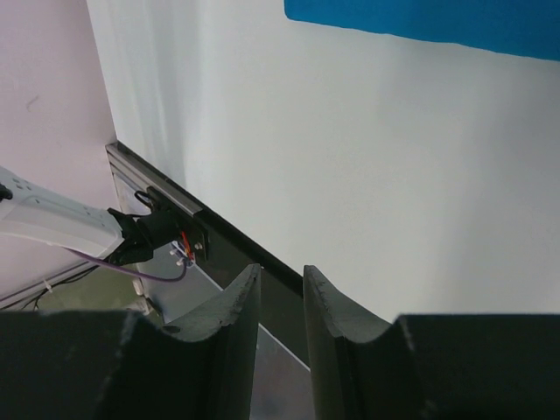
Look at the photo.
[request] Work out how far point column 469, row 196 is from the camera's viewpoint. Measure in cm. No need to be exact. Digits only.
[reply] 26
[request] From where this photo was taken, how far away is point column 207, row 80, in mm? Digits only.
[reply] 426
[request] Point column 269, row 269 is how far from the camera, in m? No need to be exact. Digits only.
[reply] 0.49
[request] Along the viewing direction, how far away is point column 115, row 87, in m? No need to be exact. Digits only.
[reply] 0.64
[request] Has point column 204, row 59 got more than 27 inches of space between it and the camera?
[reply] No
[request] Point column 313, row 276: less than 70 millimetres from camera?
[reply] No
